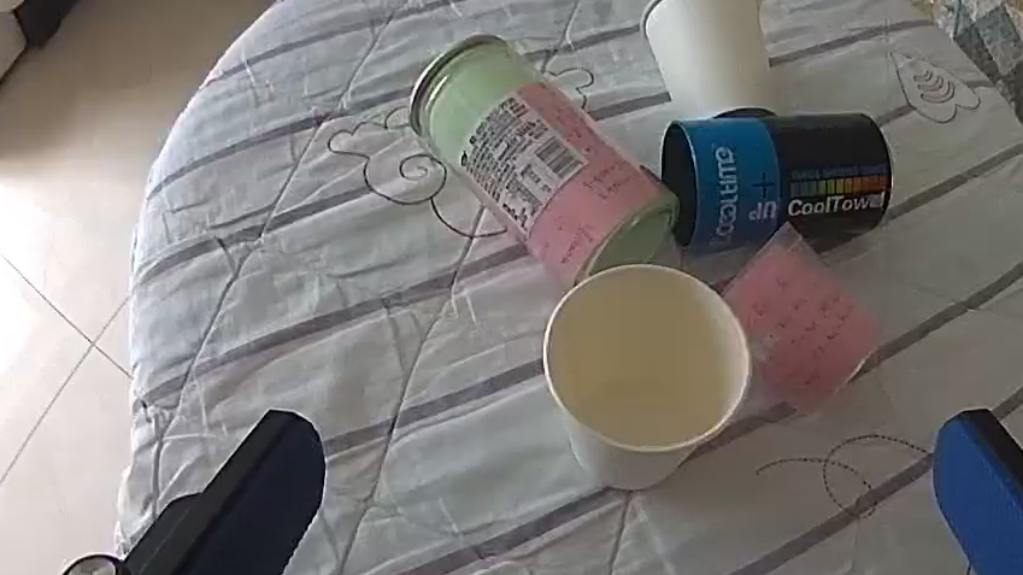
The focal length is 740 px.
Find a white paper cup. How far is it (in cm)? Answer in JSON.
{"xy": [650, 364], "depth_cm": 27.5}
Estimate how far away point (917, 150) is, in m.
0.441
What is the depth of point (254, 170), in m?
0.376
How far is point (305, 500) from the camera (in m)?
0.100
